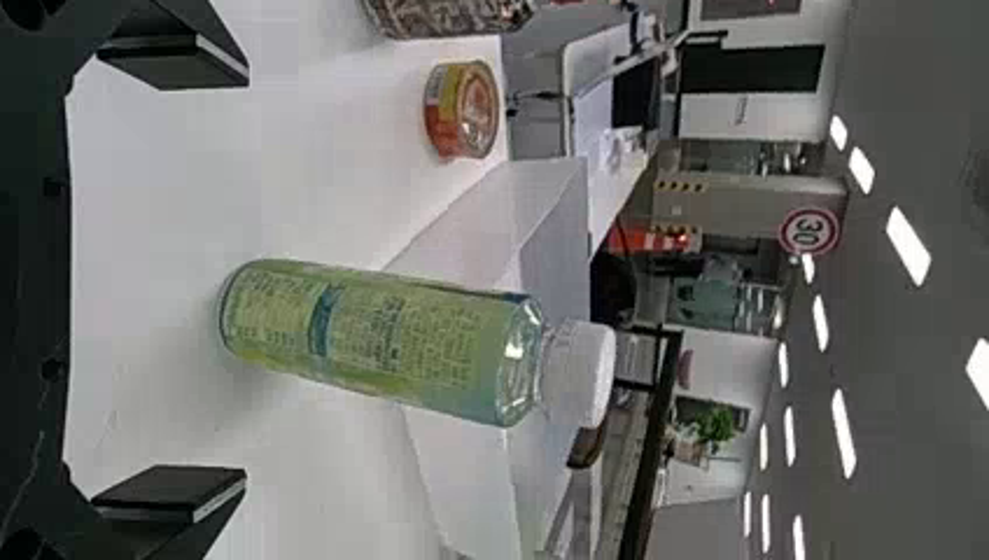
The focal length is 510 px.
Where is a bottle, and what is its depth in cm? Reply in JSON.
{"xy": [449, 348], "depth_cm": 19.0}
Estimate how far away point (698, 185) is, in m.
7.72
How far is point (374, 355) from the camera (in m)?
0.20
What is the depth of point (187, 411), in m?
0.23
